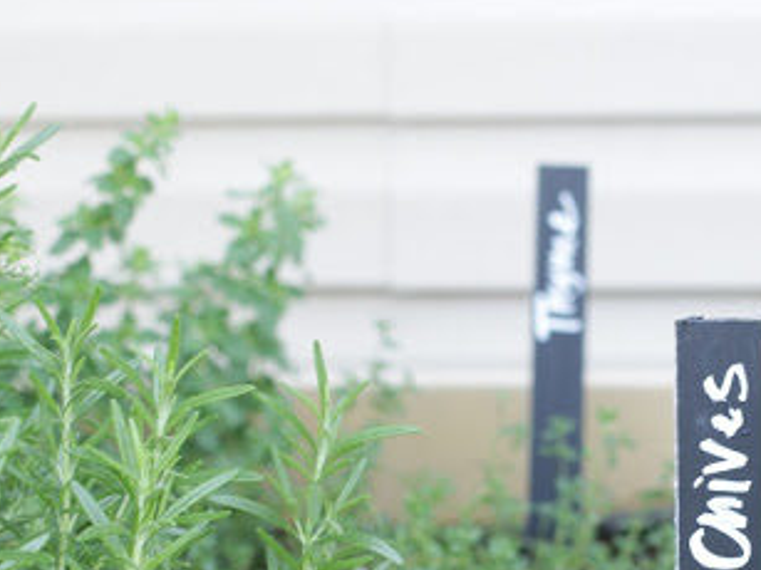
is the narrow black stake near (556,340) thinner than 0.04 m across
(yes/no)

yes

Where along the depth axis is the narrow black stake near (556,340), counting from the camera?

1.061 m

